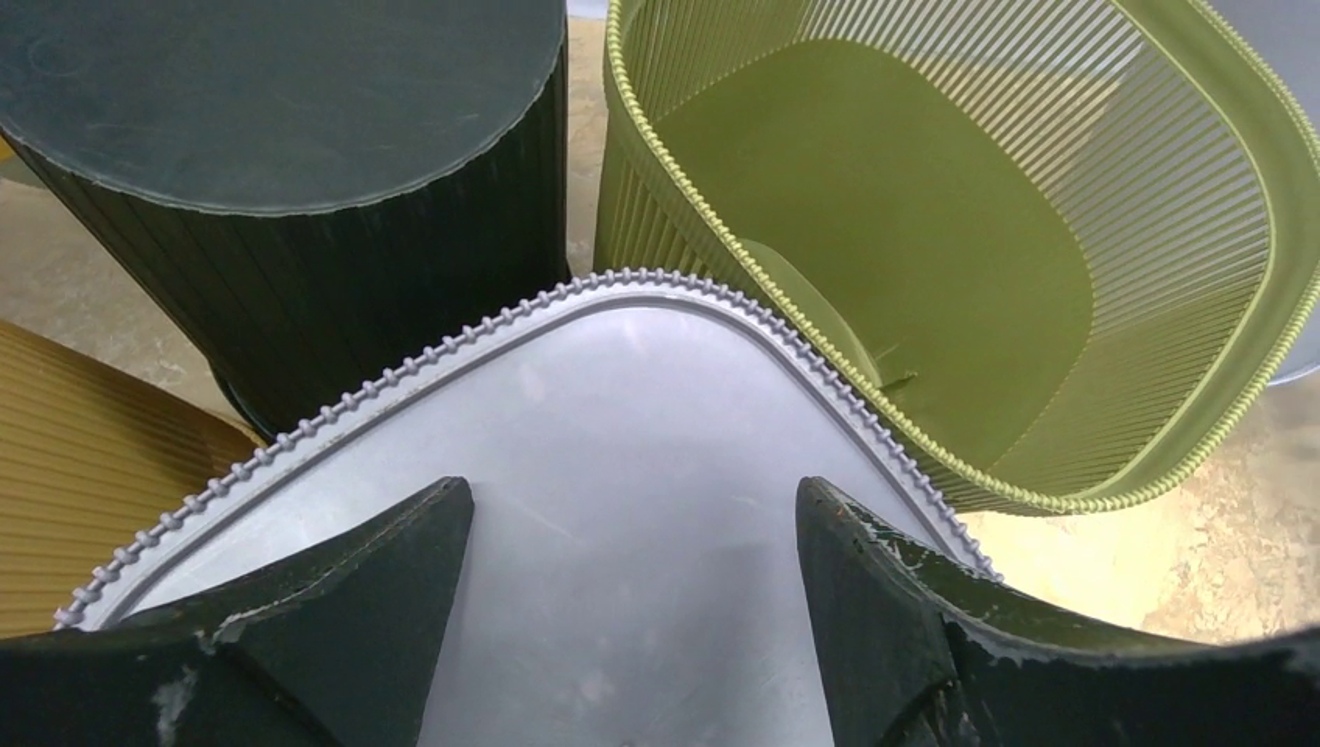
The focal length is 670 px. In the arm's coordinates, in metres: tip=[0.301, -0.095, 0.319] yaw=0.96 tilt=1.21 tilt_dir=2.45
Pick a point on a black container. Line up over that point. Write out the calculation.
Black container: at (299, 151)
Spot straight below the gripper: (626, 500)
Offset right in the image ~ -0.096 m
Offset up in the image ~ 0.102 m
Image right, in the arm's axes = (cos(yaw), sin(yaw)) = (cos(0.96), sin(0.96)) = (0.574, 0.819)
Image up, in the arm's axes = (-sin(yaw), cos(yaw)) = (-0.819, 0.574)
Move = offset right * image right + offset up * image up = -0.096 * (0.574, 0.819) + 0.102 * (-0.819, 0.574) = (-0.139, -0.020) m
Goal = tip + move = (0.301, -0.095) + (-0.139, -0.020) = (0.162, -0.115) m
Distance to move = sqrt((-0.139)**2 + (-0.020)**2) = 0.140 m
Lined up already (within 0.02 m)? 0.140 >= 0.02, so no
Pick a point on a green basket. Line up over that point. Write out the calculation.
Green basket: at (997, 179)
Spot straight below the gripper: (626, 500)
Offset right in the image ~ 0.224 m
Offset up in the image ~ 0.210 m
Image right, in the arm's axes = (cos(yaw), sin(yaw)) = (cos(0.96), sin(0.96)) = (0.574, 0.819)
Image up, in the arm's axes = (-sin(yaw), cos(yaw)) = (-0.819, 0.574)
Move = offset right * image right + offset up * image up = 0.224 * (0.574, 0.819) + 0.210 * (-0.819, 0.574) = (-0.043, 0.304) m
Goal = tip + move = (0.301, -0.095) + (-0.043, 0.304) = (0.258, 0.209) m
Distance to move = sqrt((-0.043)**2 + 0.304**2) = 0.307 m
Lined up already (within 0.02 m)? 0.307 >= 0.02, so no
